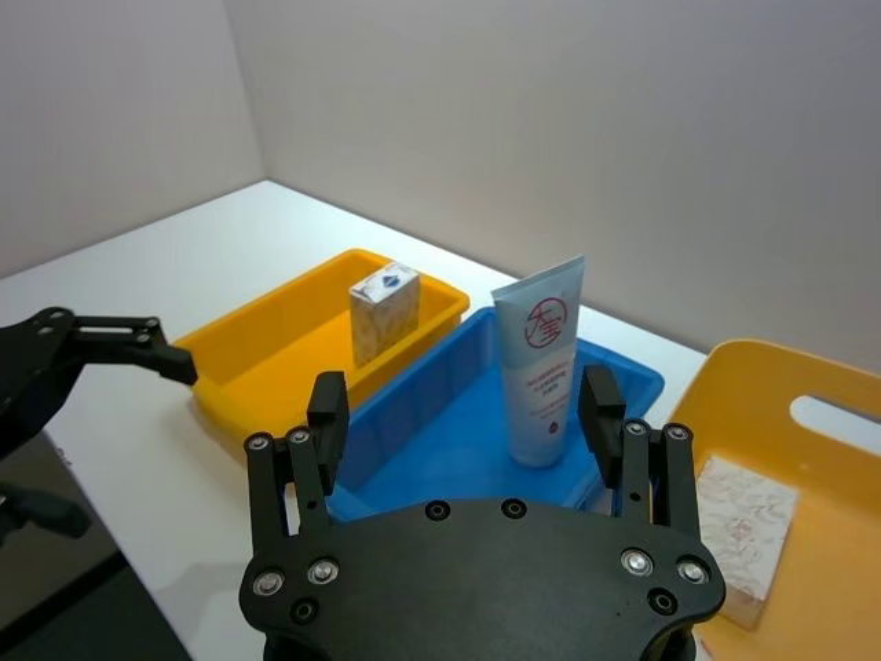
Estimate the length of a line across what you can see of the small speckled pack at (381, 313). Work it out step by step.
Physical span: about 6.4 cm
Opposite edges: (352, 316), (418, 311)
Apparent span = sqrt((418 - 352)^2 + (316 - 311)^2) = 66 px
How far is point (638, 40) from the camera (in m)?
0.439
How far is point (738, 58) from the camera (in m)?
0.398
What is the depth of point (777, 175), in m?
0.421
